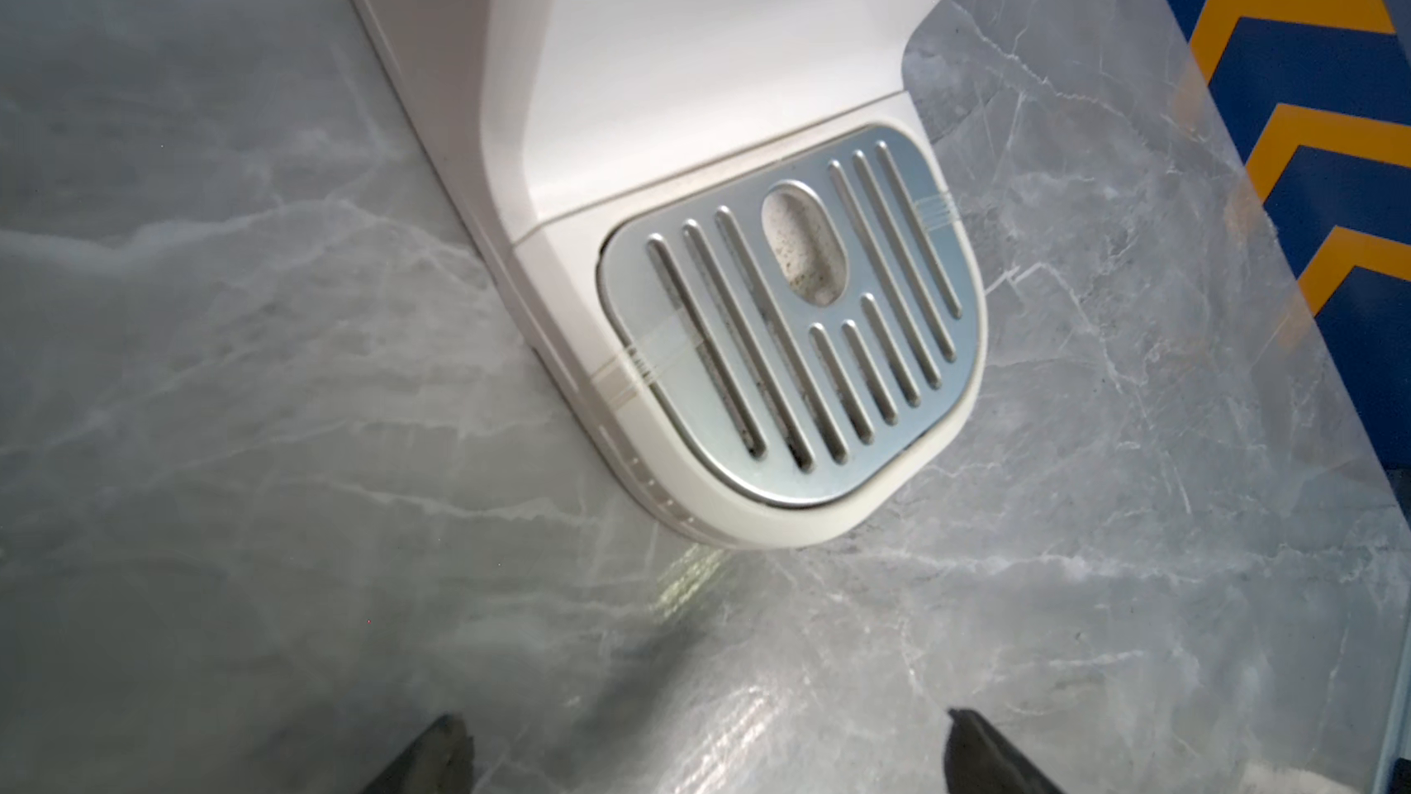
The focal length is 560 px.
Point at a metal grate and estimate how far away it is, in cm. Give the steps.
Location: (798, 390)
Edge pixels: (745, 176), (863, 482)
Apparent span = sqrt((863 - 745)**2 + (482 - 176)**2) = 328 px
Actual span ~ 7.1 cm
Distance from the camera = focal length * actual span / apparent span = 560 * 7.1 / 328 = 12.1 cm
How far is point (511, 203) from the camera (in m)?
0.10
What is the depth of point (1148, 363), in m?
0.23
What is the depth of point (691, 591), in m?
0.13
